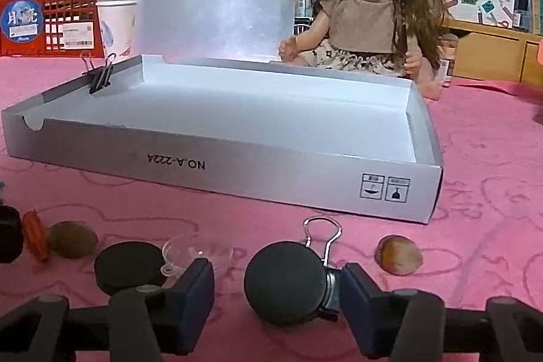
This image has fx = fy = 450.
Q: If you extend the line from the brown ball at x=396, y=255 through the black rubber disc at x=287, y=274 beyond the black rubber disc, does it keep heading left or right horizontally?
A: left
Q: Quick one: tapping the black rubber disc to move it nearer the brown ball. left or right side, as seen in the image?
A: left
